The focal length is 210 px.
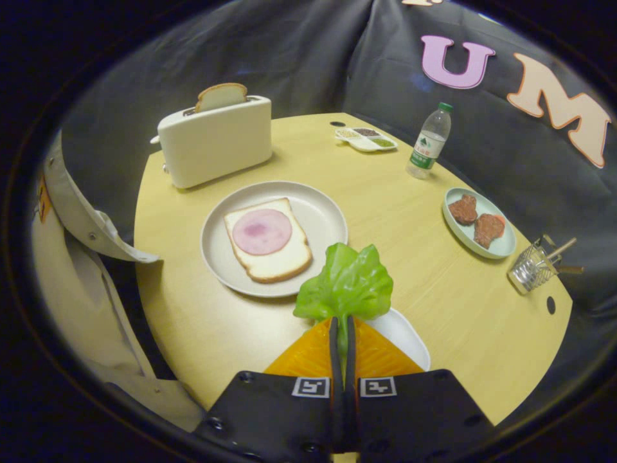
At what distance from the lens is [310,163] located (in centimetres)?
45.4

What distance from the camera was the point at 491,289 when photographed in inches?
9.73

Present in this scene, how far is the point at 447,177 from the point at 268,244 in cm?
50.9

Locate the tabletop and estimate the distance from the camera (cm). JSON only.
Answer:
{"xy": [418, 211], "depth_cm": 36.6}

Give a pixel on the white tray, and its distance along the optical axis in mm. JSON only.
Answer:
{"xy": [407, 334], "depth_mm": 188}

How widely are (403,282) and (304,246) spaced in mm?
150

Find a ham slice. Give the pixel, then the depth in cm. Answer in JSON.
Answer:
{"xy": [261, 231], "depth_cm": 28.3}

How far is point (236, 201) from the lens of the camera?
1.067 feet

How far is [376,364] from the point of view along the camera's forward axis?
0.249 ft

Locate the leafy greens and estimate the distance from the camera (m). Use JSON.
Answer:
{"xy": [346, 287], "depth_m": 0.146}

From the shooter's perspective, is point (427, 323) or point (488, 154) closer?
point (427, 323)

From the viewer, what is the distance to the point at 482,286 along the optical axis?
0.831 feet

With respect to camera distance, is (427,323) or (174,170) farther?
(174,170)

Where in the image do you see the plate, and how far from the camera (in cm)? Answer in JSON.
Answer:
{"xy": [321, 211], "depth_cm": 33.0}

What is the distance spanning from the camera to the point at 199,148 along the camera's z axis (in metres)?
0.310

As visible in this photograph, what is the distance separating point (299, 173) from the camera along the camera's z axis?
0.426 metres

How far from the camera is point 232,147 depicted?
0.352 metres

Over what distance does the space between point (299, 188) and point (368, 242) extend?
0.491 ft

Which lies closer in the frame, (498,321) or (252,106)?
(498,321)

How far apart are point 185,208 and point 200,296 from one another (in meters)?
0.197

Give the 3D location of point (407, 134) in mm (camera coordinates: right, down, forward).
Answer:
(363, -446, 675)

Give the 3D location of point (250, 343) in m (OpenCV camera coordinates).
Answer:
(-0.074, 0.145, 0.207)

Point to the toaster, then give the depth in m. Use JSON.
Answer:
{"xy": [216, 142], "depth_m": 0.322}
